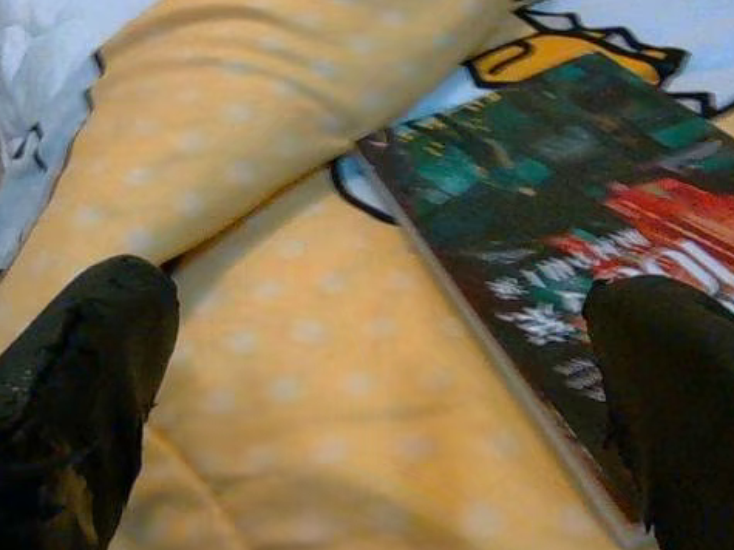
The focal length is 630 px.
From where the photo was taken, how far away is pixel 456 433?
21.3 cm

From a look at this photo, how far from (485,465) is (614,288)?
0.395 ft

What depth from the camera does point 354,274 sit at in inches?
10.32

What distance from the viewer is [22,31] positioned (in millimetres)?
533

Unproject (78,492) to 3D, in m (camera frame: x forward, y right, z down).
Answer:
(0.067, -0.031, 0.023)

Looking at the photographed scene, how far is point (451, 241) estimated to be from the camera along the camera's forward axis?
10.06 inches

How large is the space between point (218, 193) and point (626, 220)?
0.166m

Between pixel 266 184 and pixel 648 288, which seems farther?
pixel 266 184

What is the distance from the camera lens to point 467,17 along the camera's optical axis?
0.330m

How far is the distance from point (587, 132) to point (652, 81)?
0.056 m

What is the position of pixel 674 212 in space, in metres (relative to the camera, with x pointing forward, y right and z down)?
(0.251, 0.120, -0.025)

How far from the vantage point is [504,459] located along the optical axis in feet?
0.674

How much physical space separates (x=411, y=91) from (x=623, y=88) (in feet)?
0.334

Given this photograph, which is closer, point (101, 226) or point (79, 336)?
point (79, 336)

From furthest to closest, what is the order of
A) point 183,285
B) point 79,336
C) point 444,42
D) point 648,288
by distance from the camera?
point 444,42, point 183,285, point 648,288, point 79,336

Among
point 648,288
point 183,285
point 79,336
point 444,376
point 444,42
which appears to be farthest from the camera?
point 444,42

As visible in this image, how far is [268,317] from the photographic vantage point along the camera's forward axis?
254 millimetres

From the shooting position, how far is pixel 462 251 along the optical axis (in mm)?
251

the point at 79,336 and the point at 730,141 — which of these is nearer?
the point at 79,336

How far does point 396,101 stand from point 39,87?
0.310 m

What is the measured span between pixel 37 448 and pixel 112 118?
0.267 metres

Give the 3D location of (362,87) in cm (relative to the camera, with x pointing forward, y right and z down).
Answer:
(30.3, -0.2, -9.1)

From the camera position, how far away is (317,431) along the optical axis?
0.729 feet
